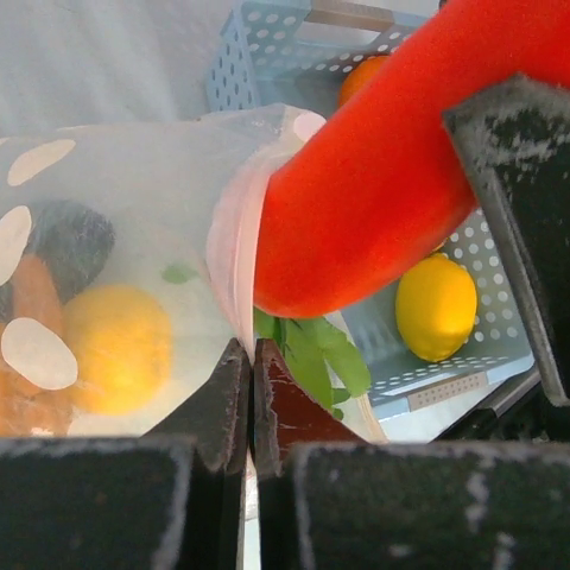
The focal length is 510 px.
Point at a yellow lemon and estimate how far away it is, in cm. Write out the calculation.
Position in the image: (436, 306)
Opposite edges: (396, 308), (476, 308)
Apparent span = 476 - 396 = 80 px
Physical span ≈ 6.4 cm
Depth = focal length × physical span / apparent span = 510 × 6.4 / 80 = 40.8 cm
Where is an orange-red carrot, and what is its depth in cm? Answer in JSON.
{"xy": [418, 154], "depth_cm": 10.0}
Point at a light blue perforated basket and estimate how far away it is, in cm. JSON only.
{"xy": [489, 339], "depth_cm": 42.8}
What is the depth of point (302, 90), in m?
0.448
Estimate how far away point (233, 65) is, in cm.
35.6
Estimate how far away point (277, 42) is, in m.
0.387
